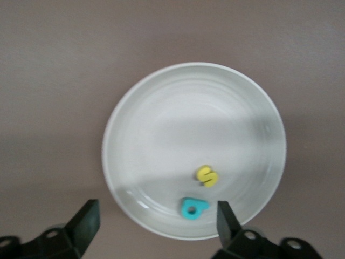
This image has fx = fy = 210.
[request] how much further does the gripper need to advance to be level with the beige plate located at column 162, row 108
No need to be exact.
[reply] about 8 cm
